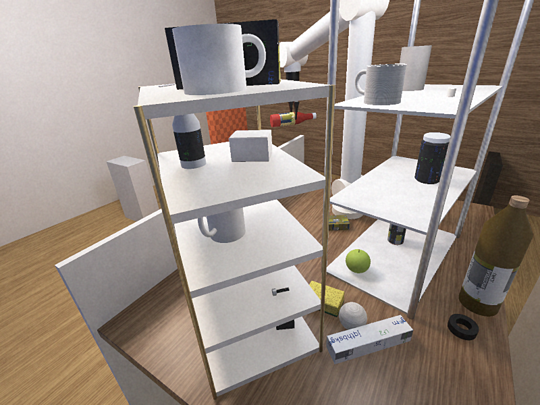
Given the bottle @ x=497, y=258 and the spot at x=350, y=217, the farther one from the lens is the spot at x=350, y=217.
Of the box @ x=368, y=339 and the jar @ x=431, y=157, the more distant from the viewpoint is the jar.
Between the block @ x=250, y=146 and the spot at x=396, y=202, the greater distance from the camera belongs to the spot at x=396, y=202.
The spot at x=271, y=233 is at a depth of 0.563 meters.
